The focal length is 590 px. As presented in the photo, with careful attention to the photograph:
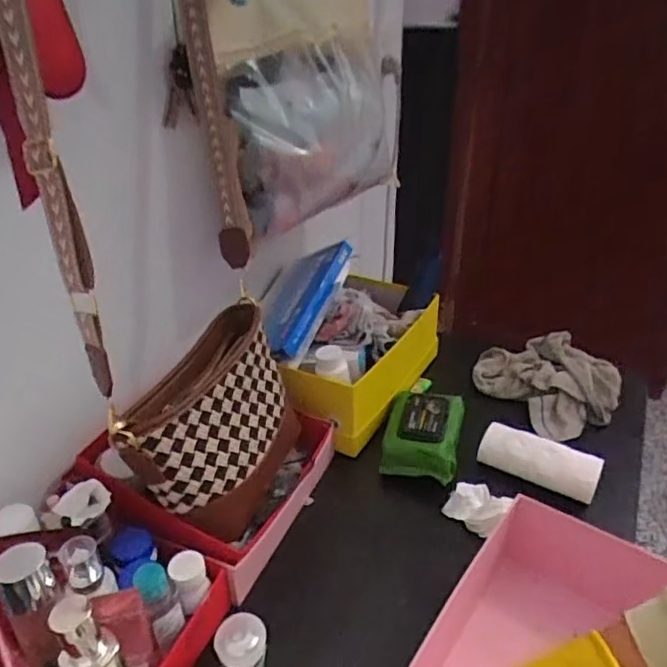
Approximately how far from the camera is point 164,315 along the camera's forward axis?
84.1cm

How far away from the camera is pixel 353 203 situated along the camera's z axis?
898 mm

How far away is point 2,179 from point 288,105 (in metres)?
0.325

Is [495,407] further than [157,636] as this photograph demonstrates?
Yes

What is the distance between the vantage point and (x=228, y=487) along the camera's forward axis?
2.053 feet

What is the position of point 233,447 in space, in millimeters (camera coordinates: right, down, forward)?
(-107, 122, 633)

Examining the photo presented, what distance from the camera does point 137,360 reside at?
832mm

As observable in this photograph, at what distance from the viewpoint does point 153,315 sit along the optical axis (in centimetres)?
83.4

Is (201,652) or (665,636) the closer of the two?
(665,636)

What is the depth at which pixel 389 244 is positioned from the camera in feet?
3.918

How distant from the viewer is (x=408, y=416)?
798 millimetres

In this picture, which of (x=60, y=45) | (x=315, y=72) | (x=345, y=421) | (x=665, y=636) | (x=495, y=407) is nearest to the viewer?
(x=665, y=636)

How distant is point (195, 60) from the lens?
639mm

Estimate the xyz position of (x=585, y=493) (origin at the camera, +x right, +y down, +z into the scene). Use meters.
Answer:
(0.317, 0.202, 0.744)

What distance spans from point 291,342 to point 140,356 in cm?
22.2

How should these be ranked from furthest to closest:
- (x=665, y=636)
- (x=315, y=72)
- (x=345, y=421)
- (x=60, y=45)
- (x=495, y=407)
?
(x=495, y=407)
(x=345, y=421)
(x=315, y=72)
(x=60, y=45)
(x=665, y=636)

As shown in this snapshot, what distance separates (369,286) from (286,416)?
0.333 meters

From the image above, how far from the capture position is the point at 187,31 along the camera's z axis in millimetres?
641

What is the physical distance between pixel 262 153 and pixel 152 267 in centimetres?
23.4

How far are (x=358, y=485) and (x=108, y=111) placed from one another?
0.556 meters

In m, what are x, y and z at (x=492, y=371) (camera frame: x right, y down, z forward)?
(0.255, 0.061, 0.948)

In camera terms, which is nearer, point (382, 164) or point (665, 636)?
point (665, 636)

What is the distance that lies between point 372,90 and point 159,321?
1.434 ft
